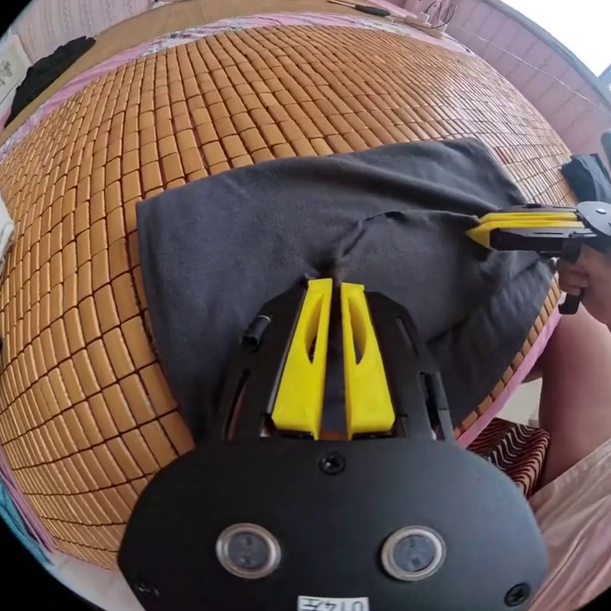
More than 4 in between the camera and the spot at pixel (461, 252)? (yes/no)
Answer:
Yes
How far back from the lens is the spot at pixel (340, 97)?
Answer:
~0.284 m
